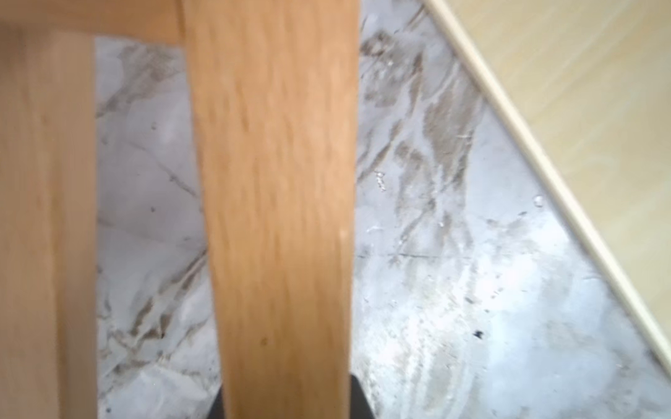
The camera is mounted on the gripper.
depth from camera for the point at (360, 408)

8.7 cm

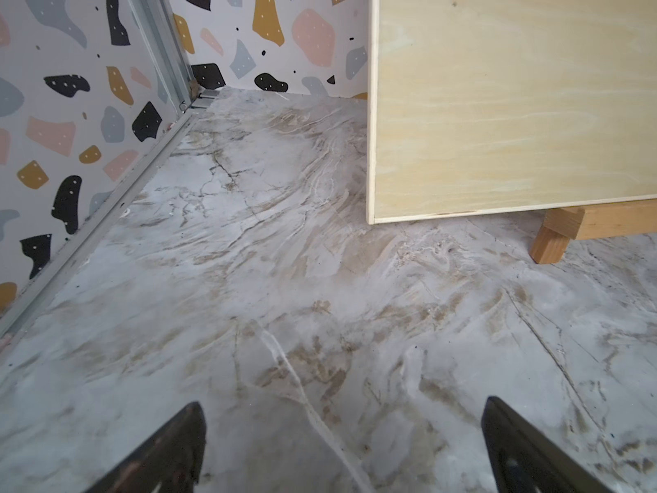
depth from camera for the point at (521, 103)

14.8 cm

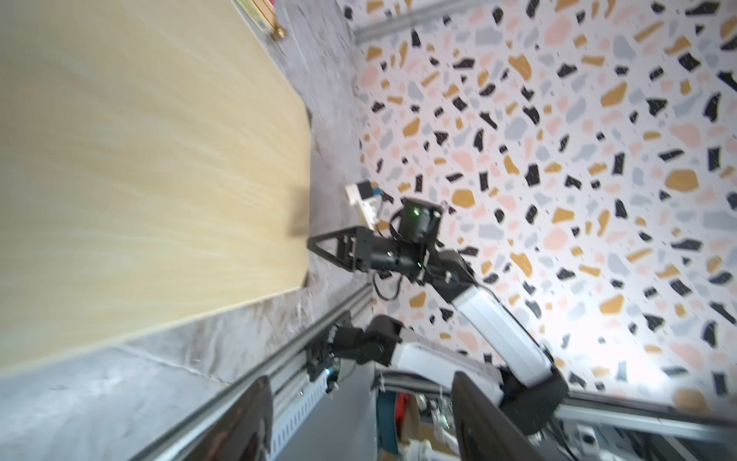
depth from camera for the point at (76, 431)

18.3 cm

